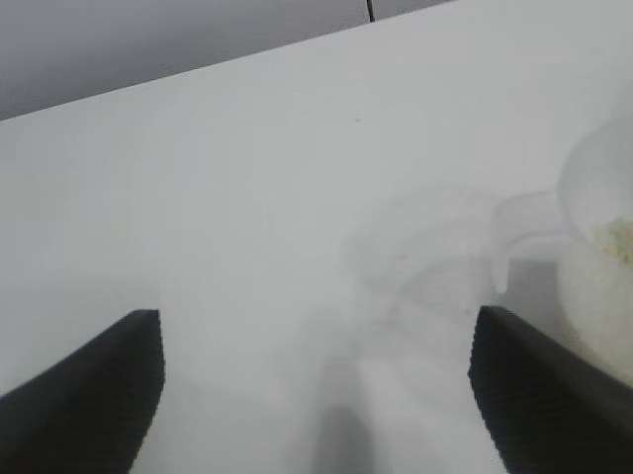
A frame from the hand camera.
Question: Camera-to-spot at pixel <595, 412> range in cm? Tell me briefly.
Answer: It's 7.6cm away.

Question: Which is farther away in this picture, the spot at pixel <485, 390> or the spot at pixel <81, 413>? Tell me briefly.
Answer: The spot at pixel <485, 390> is further away.

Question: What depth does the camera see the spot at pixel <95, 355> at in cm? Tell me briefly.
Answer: Approximately 9.5cm.

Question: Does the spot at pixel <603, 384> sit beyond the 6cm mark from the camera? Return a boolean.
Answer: true

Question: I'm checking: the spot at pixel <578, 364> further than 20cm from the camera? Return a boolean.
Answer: false

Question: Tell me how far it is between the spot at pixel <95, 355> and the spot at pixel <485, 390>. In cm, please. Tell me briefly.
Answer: Around 8.3cm, point to point.

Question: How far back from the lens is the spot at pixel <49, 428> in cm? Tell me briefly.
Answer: Maybe 7.5cm.

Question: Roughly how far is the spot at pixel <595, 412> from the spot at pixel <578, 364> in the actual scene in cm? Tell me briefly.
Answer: Looks like 1.8cm.

